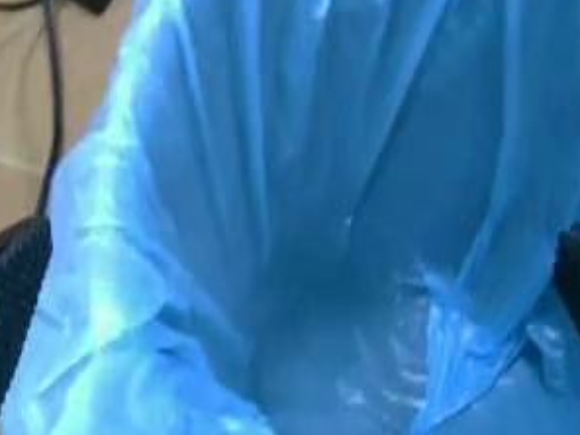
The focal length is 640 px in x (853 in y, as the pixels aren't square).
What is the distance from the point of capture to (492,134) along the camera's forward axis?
12.44 inches

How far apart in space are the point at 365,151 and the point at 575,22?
0.334ft

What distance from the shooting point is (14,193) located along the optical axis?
0.474 m

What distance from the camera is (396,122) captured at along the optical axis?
31.2cm

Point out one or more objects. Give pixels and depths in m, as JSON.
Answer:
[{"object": "bin", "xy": [455, 253], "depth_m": 0.375}]

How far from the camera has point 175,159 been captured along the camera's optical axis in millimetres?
224

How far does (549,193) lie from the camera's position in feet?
1.030

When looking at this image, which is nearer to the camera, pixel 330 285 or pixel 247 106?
pixel 247 106

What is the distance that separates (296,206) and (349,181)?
30 millimetres

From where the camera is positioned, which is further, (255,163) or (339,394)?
(339,394)

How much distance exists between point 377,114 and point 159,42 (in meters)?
0.133

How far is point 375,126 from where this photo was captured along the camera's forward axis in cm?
31.0

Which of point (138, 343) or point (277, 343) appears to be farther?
point (277, 343)

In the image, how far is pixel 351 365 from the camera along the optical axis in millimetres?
385

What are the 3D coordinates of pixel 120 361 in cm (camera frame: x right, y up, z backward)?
(-4.3, -2.7, -15.7)

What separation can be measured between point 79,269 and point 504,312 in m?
0.273

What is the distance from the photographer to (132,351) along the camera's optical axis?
0.526ft

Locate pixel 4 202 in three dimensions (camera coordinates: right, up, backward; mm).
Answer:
(-217, 8, -472)
